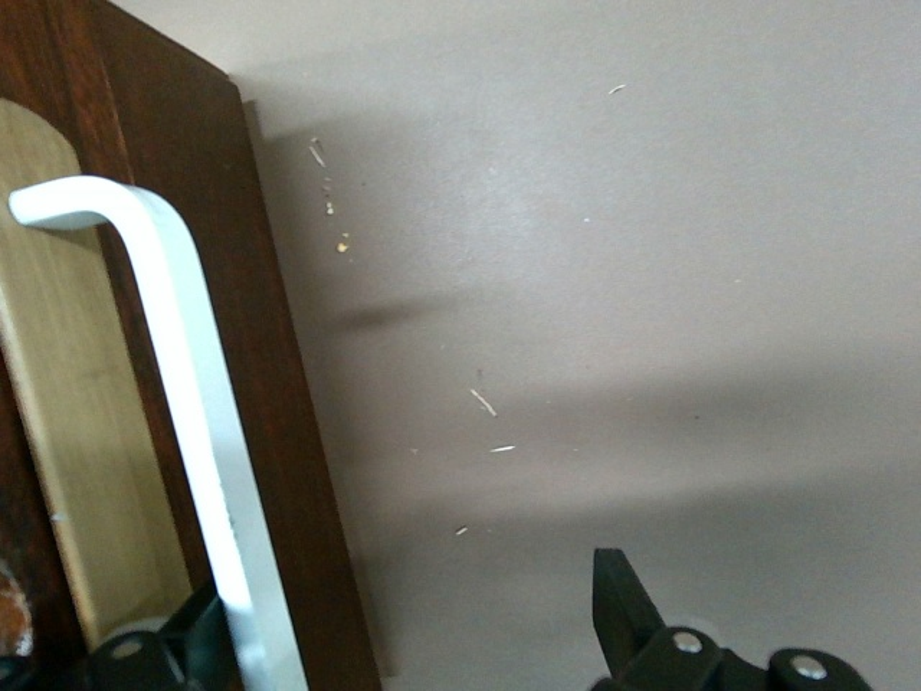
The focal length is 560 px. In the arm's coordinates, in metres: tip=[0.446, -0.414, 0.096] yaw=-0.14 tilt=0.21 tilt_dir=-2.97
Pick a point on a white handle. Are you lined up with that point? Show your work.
White handle: pixel (78, 202)
Where the gripper would land: (487, 447)
Error right in the image ≈ -0.070 m
Error up in the image ≈ 0.102 m
Image right, in the arm's axes = (cos(yaw), sin(yaw)) = (cos(-0.14), sin(-0.14)) = (0.990, -0.140)
Image up, in the arm's axes = (-sin(yaw), cos(yaw)) = (0.140, 0.990)
Move = error right × image right + error up × image up = -0.070 × (0.990, -0.140) + 0.102 × (0.140, 0.990) = (-0.055, 0.111) m
Goal = tip + move = (0.446, -0.414) + (-0.055, 0.111) = (0.391, -0.303) m
Distance to move = √((-0.055)² + 0.111²) = 0.124 m
Lined up (within 0.02 m)? 0.124 ≥ 0.02, so no
